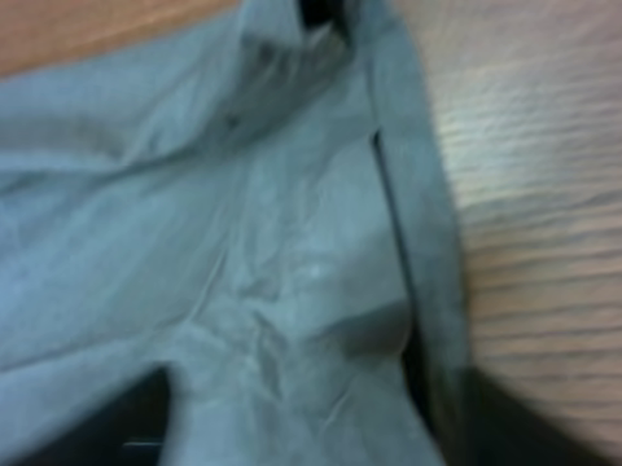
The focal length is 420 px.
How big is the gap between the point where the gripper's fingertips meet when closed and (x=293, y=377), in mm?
114

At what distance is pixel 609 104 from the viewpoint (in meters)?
0.164

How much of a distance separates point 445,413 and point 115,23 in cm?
27.1

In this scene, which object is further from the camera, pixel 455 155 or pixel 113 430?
pixel 455 155

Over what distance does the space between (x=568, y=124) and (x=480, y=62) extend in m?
0.045

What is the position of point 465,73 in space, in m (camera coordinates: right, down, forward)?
(0.067, -0.070, 0.181)

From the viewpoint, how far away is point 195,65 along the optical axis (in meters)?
0.219

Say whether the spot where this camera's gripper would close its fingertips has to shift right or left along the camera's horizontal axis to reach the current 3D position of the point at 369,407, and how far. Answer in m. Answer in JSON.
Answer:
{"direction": "right", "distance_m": 0.026}

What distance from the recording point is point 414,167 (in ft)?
0.608

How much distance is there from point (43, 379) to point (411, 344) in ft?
0.748

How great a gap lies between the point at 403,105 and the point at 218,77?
0.092 metres

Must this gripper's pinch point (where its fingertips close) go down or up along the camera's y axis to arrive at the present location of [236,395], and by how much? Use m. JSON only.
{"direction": "down", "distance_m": 0.049}

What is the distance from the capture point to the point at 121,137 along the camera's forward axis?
233 millimetres

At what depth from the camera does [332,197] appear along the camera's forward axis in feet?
0.642

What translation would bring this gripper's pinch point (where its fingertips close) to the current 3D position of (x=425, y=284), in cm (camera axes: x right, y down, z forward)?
(4.9, -1.2, 8.8)

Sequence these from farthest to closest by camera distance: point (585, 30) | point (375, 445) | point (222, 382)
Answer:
point (222, 382), point (375, 445), point (585, 30)

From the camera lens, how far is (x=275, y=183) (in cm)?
20.6

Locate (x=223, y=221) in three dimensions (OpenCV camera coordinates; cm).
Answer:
(-4.5, -0.6, 21.5)

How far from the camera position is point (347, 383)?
0.194 meters

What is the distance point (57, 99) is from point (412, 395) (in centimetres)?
26.1

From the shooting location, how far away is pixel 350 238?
0.192 m

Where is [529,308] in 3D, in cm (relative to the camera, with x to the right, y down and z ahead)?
(9.2, 3.2, 17.5)

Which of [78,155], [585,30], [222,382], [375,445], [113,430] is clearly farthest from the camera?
[78,155]

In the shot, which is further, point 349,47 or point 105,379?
point 105,379

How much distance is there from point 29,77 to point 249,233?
187 millimetres

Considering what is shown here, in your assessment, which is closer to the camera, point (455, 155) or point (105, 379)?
point (455, 155)

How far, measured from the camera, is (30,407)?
10.47 inches
